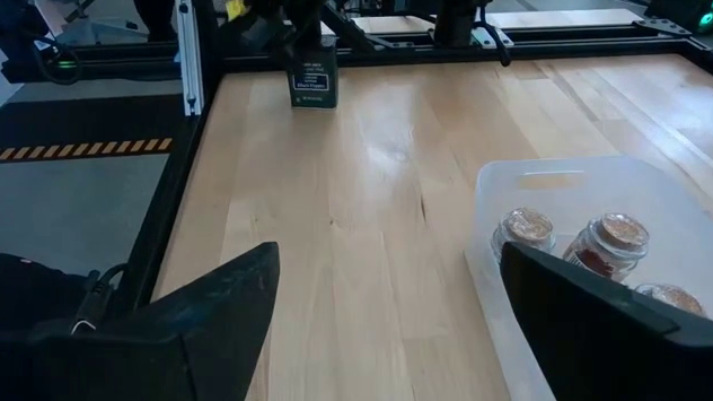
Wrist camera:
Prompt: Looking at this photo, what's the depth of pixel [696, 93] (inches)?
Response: about 19.4 in

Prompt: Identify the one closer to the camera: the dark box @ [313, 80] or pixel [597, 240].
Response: pixel [597, 240]

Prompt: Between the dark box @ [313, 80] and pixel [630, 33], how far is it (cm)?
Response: about 54.1 cm

